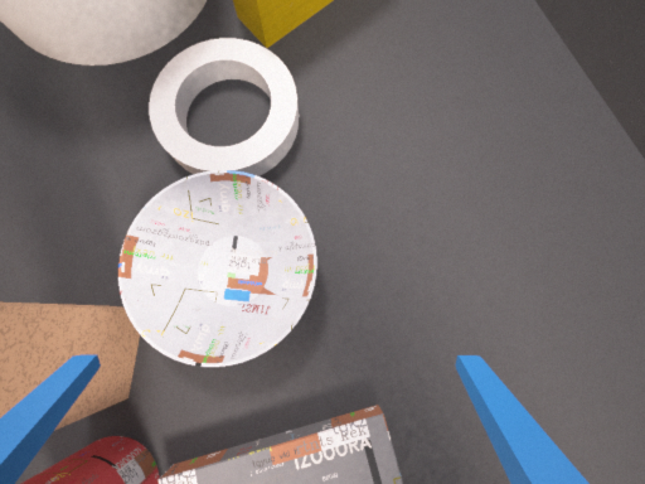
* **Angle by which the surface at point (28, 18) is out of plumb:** 0 deg
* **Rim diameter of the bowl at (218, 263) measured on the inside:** 12.5 centimeters
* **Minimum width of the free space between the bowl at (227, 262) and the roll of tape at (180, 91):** 2.0 centimeters
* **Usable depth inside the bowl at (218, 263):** 4.0 centimeters
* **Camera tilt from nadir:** 11 deg
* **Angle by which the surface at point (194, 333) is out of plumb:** 42 deg
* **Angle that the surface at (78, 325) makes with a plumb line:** 0 deg
